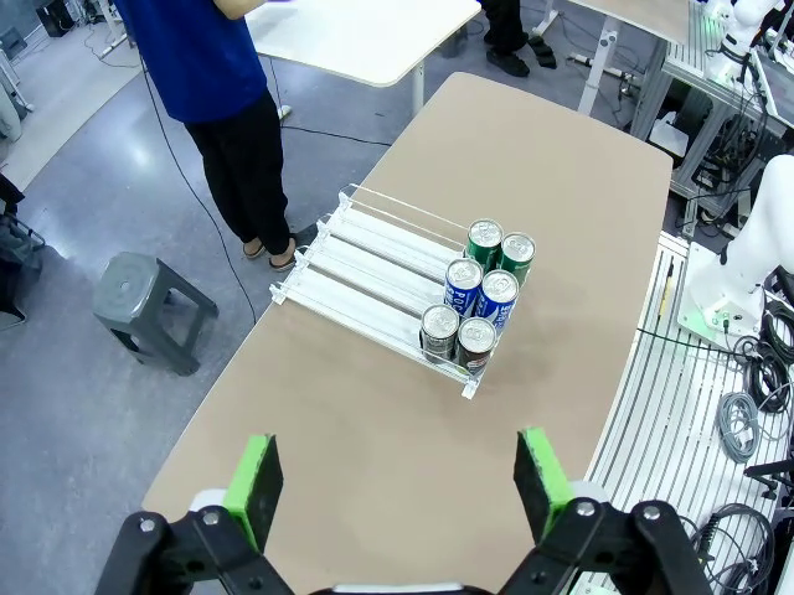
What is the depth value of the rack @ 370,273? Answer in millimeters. Looks like 776 millimeters.
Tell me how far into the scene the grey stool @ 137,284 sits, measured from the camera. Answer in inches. The camera is 52.6 inches from the grey stool @ 137,284.
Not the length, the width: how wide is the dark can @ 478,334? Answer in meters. Best guess: 0.049 meters.
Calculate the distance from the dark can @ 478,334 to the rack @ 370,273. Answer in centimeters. My estimate is 25.7 centimeters.
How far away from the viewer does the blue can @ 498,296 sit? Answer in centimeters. I'd estimate 59.8 centimeters.
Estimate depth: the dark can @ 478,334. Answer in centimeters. Looks like 59.3 centimeters.
